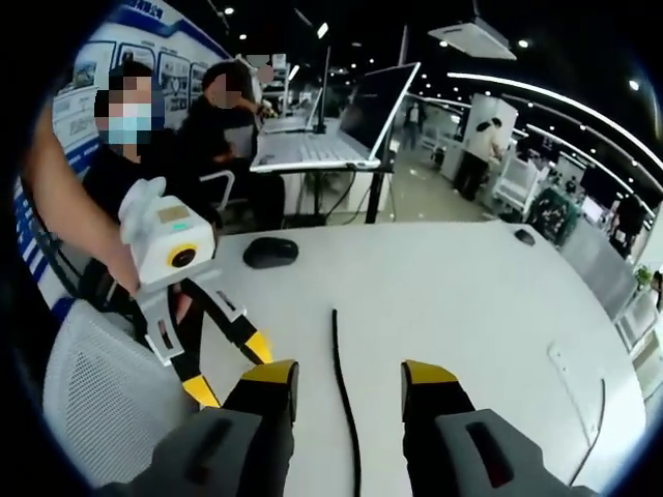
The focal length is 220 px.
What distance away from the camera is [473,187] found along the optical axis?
2.764 m

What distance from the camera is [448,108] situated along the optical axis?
372.0cm

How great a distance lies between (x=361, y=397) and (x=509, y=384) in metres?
0.241

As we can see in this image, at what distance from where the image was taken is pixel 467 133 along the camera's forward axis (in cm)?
368.6

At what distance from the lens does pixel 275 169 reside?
38.5cm

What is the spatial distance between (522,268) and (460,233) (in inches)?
8.76

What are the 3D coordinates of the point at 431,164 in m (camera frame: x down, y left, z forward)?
(-1.962, -1.884, 4.037)

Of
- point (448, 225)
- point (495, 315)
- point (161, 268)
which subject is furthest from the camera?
point (448, 225)

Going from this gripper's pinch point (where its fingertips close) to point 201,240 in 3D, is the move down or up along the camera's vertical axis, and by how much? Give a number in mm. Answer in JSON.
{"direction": "up", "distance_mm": 75}

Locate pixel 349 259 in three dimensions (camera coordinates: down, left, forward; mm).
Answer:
(3, -15, 413)

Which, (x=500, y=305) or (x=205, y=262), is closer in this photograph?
(x=205, y=262)

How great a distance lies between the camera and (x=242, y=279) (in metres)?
0.343

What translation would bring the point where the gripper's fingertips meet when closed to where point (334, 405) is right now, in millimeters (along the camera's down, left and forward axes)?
(108, 13, 85)

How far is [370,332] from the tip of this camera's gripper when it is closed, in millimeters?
179

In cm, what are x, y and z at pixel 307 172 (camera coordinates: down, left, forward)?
(-16.8, 6.8, 40.7)

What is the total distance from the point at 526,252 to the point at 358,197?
162.6 centimetres

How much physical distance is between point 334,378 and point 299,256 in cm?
23.3

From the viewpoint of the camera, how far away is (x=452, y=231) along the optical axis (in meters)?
0.552

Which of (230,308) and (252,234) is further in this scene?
(252,234)

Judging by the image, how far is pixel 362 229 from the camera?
1.634 feet

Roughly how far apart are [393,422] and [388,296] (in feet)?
0.663

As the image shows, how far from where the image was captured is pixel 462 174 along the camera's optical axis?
2.904m

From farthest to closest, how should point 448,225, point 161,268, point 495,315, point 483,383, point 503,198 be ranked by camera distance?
1. point 503,198
2. point 448,225
3. point 495,315
4. point 483,383
5. point 161,268

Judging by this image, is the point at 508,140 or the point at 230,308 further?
the point at 508,140

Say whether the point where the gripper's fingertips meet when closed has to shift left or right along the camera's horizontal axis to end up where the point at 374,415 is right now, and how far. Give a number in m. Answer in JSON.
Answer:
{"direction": "right", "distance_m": 0.034}

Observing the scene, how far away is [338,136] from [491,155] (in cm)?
296.7

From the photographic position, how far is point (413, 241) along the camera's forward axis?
48.6 cm
